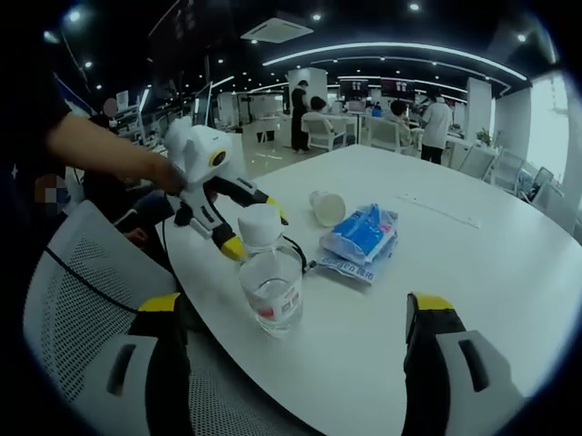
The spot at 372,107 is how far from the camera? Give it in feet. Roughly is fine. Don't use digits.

Eleven feet

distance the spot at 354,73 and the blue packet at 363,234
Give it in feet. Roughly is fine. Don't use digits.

Twenty feet

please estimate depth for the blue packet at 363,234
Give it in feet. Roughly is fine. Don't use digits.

One foot

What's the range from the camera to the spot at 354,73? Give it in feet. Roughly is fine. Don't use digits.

Fourteen feet

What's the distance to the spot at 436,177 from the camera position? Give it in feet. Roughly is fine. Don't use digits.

Two feet

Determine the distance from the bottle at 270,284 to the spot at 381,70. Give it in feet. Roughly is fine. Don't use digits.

Twenty-one feet

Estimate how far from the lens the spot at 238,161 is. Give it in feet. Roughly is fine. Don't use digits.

Seven feet

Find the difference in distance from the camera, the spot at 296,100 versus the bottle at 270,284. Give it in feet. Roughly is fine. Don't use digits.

Ten feet

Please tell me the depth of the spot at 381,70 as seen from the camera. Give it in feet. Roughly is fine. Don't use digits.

Thirteen feet

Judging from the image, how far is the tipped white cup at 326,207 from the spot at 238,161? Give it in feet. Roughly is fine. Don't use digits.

Six feet

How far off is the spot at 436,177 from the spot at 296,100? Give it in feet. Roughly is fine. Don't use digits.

Eleven feet

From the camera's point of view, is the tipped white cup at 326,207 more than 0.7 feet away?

Yep

